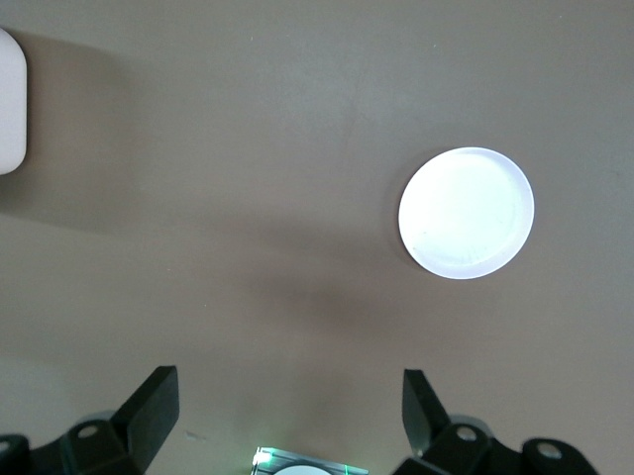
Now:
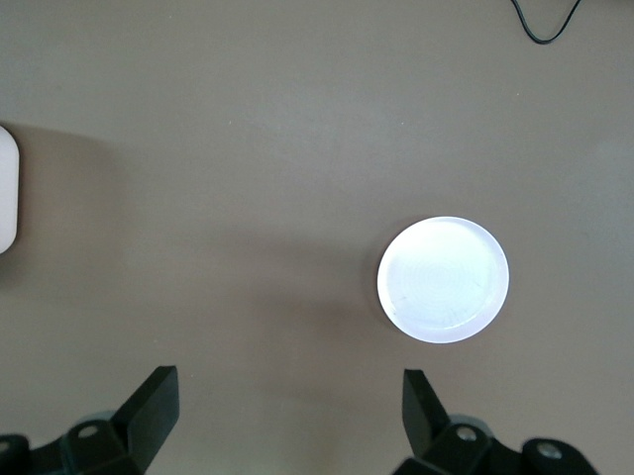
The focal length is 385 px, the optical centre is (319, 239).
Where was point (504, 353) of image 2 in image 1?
[522, 293]
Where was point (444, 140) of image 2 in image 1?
[477, 65]
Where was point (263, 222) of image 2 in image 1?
[282, 147]
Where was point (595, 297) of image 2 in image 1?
[620, 238]
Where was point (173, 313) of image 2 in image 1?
[188, 240]
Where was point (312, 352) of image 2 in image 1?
[328, 285]
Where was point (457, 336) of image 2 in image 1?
[476, 273]
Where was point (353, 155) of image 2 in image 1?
[380, 79]
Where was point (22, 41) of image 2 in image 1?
out of view
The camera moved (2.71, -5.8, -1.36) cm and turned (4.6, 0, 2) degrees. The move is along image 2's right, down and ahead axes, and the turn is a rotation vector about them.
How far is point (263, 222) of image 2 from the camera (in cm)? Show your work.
Match in image 1: (282, 147)
Lens distortion: small
Corrected for the turn = (282, 147) rotated by (-4.6, 0, -2) degrees = (280, 180)
Disparity in y = 180 - 222 = -42 px
Pixels from centre = 180 - 239 = -59 px
Depth = (focal length * move down - pixels from centre * move ahead) / disparity = (385 * (-5.8) - (-59) * (-1.36)) / (-42) = (-2233 - 80.24) / (-42) = -2313.24 / (-42) = 55.1 cm
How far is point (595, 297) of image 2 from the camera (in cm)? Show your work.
Match in image 1: (620, 238)
Lens distortion: small
Corrected for the turn = (620, 238) rotated by (-4.6, 0, -2) degrees = (621, 258)
Disparity in y = 258 - 297 = -39 px
Pixels from centre = 258 - 239 = 19 px
Depth = (focal length * move down - pixels from centre * move ahead) / disparity = (385 * (-5.8) - 19 * (-1.36)) / (-39) = (-2233 - (-25.84)) / (-39) = -2207.16 / (-39) = 56.6 cm
